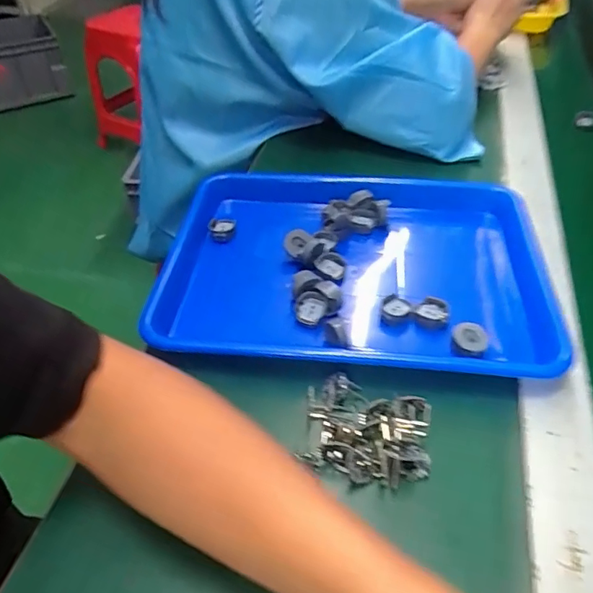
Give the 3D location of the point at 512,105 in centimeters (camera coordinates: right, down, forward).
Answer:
(31.0, -27.3, 74.4)

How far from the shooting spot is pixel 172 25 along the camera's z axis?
0.66m

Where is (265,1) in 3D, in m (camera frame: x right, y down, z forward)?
(-0.035, -0.329, 0.579)

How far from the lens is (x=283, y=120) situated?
0.68 meters

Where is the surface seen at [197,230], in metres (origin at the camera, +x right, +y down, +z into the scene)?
(-0.115, -0.077, 0.602)

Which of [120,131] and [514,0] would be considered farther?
[120,131]

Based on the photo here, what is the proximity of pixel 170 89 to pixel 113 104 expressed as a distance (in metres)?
1.83

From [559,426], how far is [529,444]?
0.090 ft

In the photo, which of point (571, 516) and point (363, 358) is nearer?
point (571, 516)

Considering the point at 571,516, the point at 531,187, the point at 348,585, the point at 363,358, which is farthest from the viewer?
the point at 531,187

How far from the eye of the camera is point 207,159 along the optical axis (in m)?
0.72

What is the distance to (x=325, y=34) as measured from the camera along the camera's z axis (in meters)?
0.57

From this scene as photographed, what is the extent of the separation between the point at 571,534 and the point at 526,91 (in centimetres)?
63.6

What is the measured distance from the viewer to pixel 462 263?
56.7 centimetres

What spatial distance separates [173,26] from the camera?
25.94 inches

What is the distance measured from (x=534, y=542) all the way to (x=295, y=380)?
189 mm

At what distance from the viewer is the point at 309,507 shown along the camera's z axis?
23.3 centimetres

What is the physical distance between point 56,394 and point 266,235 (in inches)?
14.08

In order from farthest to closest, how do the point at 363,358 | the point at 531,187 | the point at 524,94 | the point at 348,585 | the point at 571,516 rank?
the point at 524,94, the point at 531,187, the point at 363,358, the point at 571,516, the point at 348,585

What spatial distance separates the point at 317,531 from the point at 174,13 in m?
0.65

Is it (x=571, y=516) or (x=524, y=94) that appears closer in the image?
(x=571, y=516)

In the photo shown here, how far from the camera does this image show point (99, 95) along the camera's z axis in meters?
2.25

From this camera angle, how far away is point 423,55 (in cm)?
59.9
